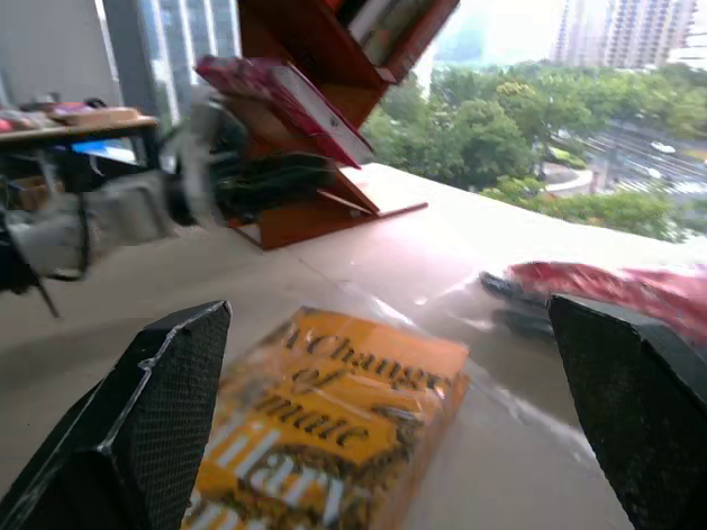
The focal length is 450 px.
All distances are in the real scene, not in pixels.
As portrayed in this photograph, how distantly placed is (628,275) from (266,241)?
403 mm

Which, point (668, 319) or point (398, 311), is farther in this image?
point (398, 311)

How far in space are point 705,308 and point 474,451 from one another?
0.210 meters

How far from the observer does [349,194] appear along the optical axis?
66.8 centimetres

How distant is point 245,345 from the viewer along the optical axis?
0.376 meters

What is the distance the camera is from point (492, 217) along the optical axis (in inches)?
27.42

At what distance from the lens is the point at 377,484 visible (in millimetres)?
233

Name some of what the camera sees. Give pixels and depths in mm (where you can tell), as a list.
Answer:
- bookshelf (332, 207): 707 mm
- pink book (279, 97)

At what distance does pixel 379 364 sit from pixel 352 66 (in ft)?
1.349

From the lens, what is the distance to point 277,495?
0.226 metres

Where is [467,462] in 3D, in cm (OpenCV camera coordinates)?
(7.2, 12.5, 28.0)

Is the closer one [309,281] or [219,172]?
[219,172]

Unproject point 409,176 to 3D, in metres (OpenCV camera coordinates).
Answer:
(0.111, -0.175, 0.879)

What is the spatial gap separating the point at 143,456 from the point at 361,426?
22.0cm

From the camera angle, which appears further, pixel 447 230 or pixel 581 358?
pixel 447 230

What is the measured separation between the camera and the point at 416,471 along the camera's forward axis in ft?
0.834

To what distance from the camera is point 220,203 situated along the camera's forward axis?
0.373 metres

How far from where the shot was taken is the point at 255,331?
1.302 feet
